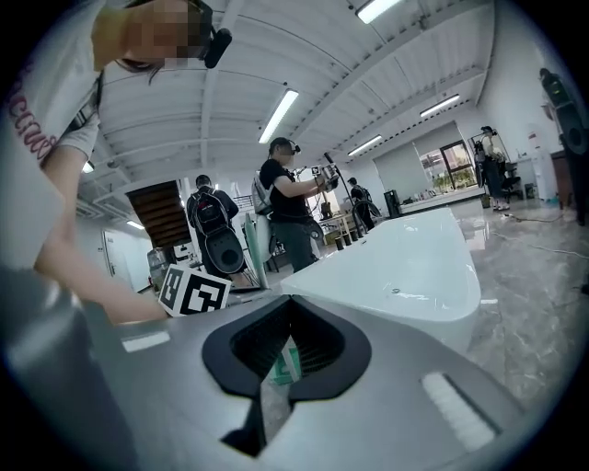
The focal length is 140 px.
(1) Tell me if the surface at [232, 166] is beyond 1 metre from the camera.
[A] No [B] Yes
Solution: [B] Yes
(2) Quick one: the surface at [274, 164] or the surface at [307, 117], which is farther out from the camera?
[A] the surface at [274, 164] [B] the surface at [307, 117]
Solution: [B] the surface at [307, 117]
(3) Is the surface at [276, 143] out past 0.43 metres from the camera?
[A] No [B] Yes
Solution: [B] Yes
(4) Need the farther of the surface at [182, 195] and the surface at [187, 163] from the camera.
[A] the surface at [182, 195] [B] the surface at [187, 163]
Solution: [A] the surface at [182, 195]
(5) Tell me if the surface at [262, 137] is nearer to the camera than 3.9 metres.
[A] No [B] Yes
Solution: [B] Yes
